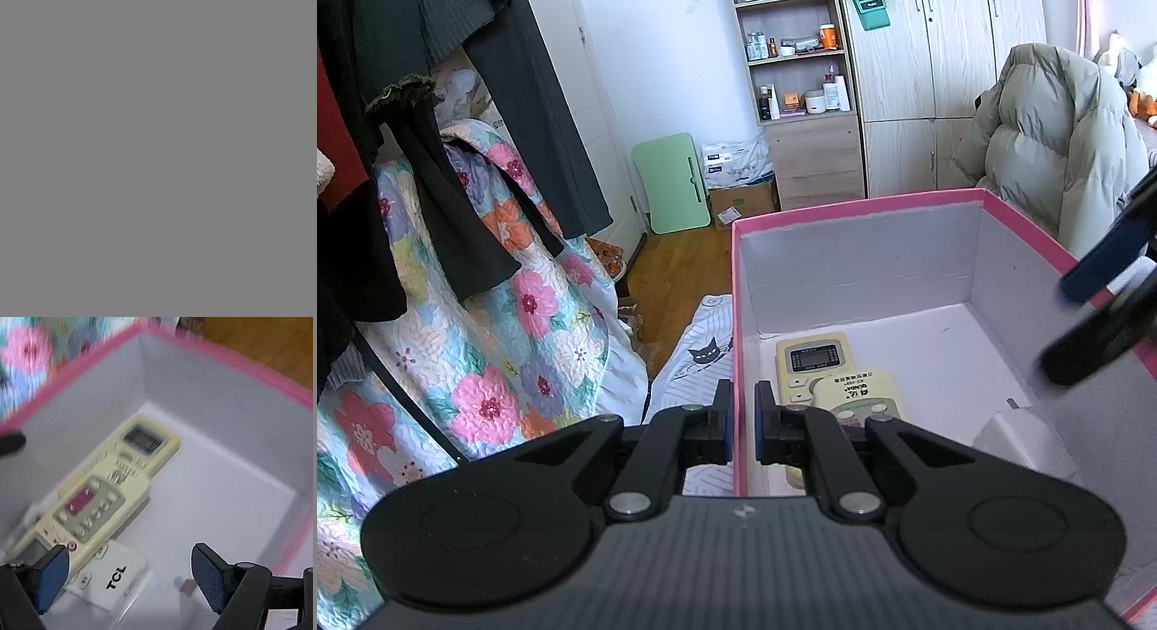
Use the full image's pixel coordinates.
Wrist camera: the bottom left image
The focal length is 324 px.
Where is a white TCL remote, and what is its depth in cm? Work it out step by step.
Position in the image: (116, 579)
Endpoints: (90, 604), (127, 547)
Size in the image = sqrt((127 - 90)**2 + (604 - 547)**2) = 68 px
Physical size ~ 5.8 cm
Depth = focal length * physical size / size in the image = 324 * 5.8 / 68 = 27.6 cm
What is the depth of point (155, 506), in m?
0.304
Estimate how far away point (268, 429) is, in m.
0.259
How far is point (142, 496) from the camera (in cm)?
28.1
